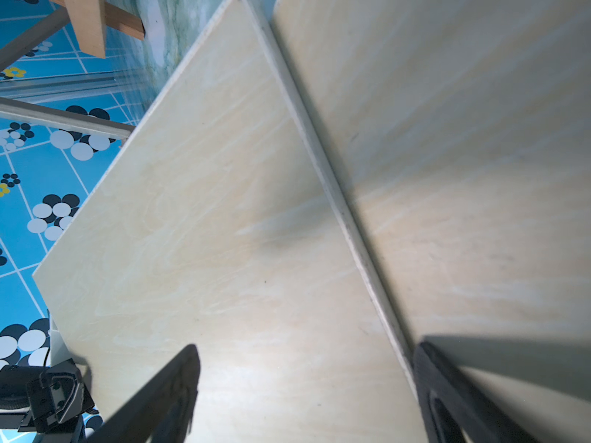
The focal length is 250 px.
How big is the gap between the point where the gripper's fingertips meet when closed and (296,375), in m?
0.044

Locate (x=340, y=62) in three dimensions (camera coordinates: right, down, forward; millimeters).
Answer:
(15, -47, 78)

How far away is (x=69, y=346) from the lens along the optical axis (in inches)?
13.92

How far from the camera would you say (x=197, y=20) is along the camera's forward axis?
6.05 inches

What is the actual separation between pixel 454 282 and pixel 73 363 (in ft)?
1.567

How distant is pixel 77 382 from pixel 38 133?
24.18 inches

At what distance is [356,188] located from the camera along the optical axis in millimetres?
91

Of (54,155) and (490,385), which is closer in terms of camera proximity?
(490,385)

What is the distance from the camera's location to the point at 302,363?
12.6 cm

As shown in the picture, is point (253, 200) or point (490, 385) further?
point (253, 200)

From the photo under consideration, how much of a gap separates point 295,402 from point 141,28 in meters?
0.335

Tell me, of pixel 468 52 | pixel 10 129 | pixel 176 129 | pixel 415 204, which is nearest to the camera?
pixel 468 52

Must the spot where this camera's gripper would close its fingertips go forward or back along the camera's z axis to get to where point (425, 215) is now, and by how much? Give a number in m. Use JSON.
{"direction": "back", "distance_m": 0.021}

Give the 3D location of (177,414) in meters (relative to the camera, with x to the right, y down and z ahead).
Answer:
(-0.039, 0.059, 0.083)

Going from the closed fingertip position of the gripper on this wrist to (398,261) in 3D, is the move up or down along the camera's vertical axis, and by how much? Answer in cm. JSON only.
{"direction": "up", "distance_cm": 3.5}

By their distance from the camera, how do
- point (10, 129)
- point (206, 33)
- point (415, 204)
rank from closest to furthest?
point (415, 204)
point (206, 33)
point (10, 129)

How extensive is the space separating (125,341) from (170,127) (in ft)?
0.726

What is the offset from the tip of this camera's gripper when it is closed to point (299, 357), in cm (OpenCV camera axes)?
(-0.1, 1.5, 3.1)

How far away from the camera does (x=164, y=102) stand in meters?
0.128

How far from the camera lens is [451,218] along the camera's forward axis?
0.069 meters

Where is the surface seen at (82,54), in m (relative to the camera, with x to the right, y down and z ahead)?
(-0.573, -0.419, 0.677)

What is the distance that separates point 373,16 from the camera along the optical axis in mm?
67

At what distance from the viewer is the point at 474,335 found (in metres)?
0.077

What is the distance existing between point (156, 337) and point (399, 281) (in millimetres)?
208

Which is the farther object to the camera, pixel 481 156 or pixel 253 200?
pixel 253 200

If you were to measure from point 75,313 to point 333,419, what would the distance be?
0.337 metres

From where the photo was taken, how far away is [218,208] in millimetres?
129
